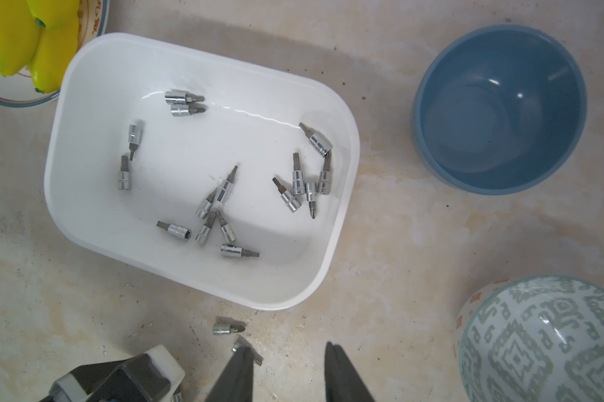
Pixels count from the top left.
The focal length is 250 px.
The gap from the gripper tips to the storage box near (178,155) is around 22.5 cm.
From the end effector fingertips to the blue bowl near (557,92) it is 25.7 cm.
